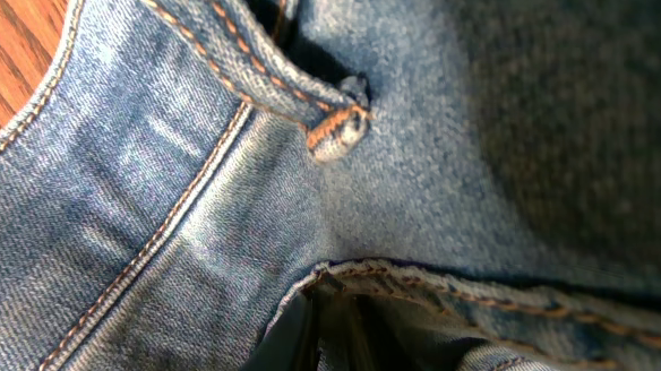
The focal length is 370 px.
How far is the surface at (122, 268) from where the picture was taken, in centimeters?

About 10.8 cm from the camera.

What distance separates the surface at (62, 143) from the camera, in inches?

Approximately 4.1 in.

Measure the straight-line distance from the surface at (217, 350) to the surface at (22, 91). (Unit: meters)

The distance is about 0.093 m.

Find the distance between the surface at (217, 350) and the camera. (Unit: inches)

About 4.4 in.

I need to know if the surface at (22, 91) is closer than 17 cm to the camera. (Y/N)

Y.

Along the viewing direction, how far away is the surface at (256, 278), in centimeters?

That's 10.8 cm.

